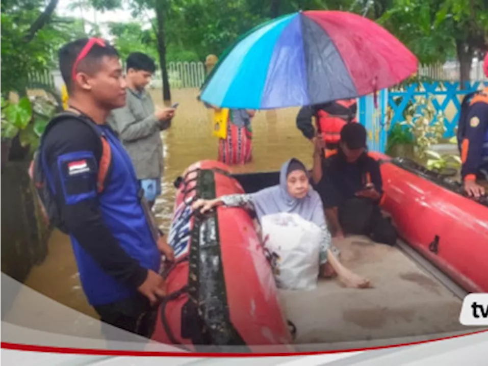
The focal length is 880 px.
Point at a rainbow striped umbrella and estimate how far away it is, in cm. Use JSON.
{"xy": [307, 63], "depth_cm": 431.8}
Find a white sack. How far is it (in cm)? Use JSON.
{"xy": [292, 249], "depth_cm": 449.8}
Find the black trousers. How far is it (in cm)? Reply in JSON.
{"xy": [366, 221], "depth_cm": 474.7}
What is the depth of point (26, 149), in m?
4.072
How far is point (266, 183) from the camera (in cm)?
458.9
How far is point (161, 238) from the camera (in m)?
4.436
